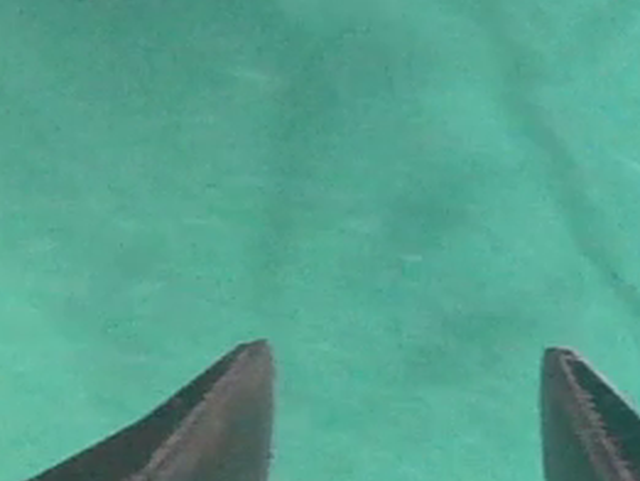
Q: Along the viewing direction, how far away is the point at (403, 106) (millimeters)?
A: 232
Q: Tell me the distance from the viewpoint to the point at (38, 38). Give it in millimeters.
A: 226
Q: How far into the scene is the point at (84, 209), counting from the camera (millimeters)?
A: 237
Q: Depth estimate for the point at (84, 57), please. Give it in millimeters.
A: 227
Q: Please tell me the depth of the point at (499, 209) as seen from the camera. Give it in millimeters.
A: 239
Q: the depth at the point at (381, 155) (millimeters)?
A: 235
